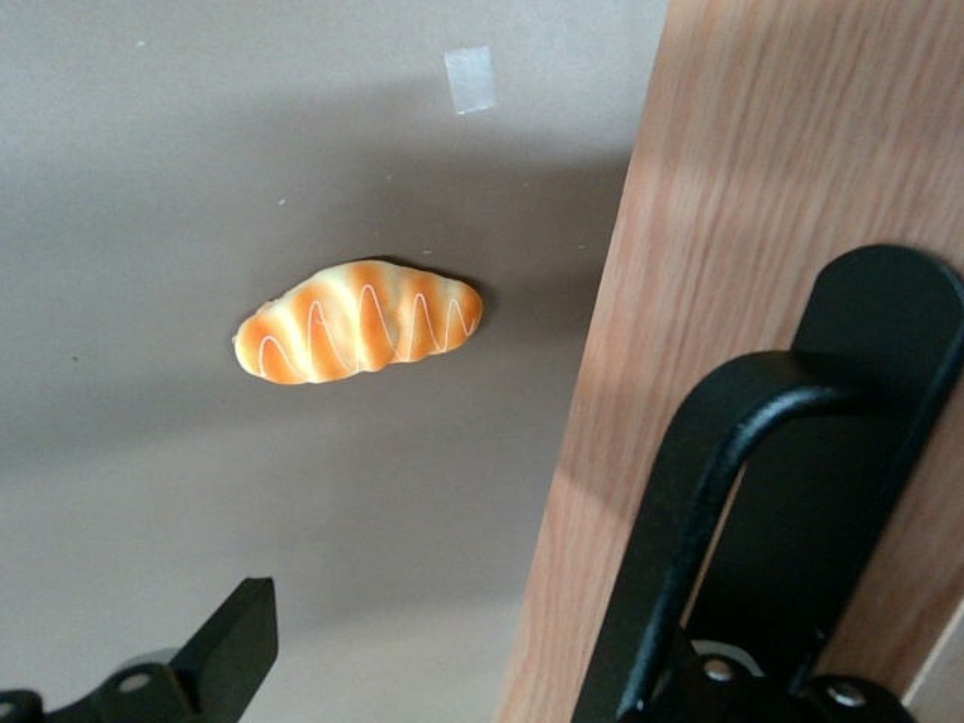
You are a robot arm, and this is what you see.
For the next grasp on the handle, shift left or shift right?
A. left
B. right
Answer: B
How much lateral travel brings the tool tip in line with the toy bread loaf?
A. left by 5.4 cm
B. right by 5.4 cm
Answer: A
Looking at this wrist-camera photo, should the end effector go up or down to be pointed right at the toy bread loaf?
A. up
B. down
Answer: A
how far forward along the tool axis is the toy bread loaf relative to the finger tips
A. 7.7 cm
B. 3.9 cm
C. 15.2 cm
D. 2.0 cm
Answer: C
